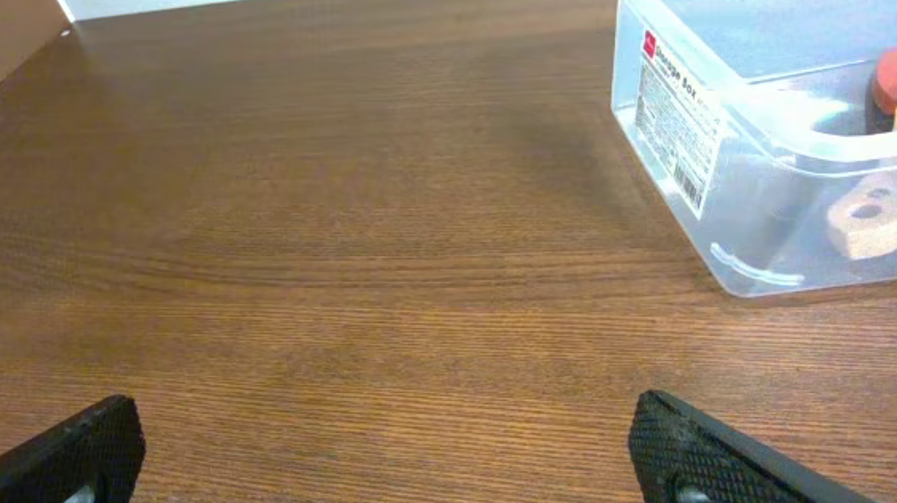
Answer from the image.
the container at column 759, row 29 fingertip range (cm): 35
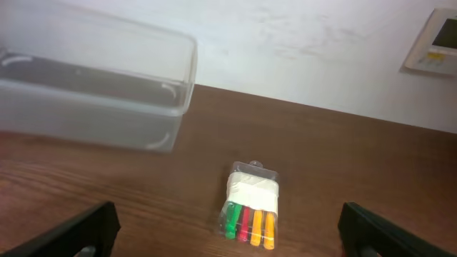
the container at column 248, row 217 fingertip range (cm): 18
